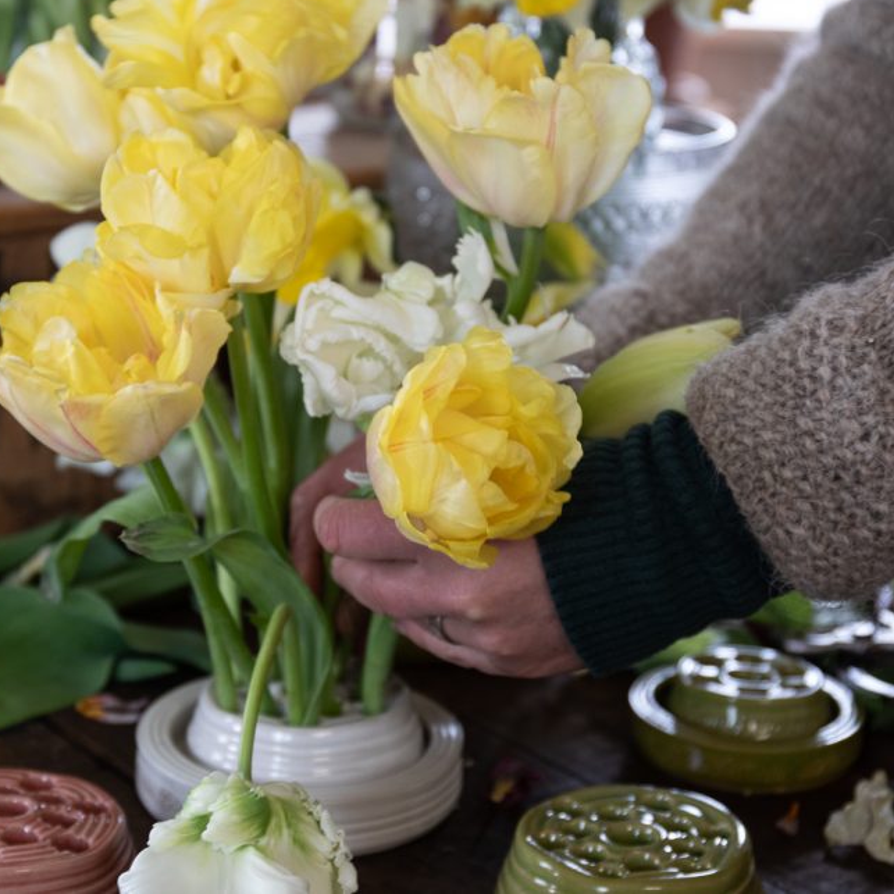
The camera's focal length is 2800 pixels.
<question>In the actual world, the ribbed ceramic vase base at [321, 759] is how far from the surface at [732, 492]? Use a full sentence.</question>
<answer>The actual distance between the ribbed ceramic vase base at [321, 759] and the surface at [732, 492] is close to 200 millimeters.</answer>
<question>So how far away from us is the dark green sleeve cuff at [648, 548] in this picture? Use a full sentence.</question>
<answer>The z-distance from the camera to the dark green sleeve cuff at [648, 548] is 1054 millimeters.</answer>
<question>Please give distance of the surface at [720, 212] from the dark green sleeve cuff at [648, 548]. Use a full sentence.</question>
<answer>A straight line from the surface at [720, 212] to the dark green sleeve cuff at [648, 548] would be 286 millimeters long.</answer>
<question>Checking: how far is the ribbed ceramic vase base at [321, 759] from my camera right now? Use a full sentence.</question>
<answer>The photo places the ribbed ceramic vase base at [321, 759] at a depth of 1119 millimeters.</answer>
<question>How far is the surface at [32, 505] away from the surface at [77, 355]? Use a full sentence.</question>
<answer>The segment joining the surface at [32, 505] and the surface at [77, 355] has a length of 479 millimeters.</answer>
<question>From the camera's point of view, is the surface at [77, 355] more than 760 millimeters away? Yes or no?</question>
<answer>yes</answer>
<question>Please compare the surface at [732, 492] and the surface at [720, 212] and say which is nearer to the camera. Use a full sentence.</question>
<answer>Measured from the camera, the closer of the surface at [732, 492] and the surface at [720, 212] is the surface at [732, 492].</answer>
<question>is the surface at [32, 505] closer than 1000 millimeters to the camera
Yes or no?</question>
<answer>no</answer>
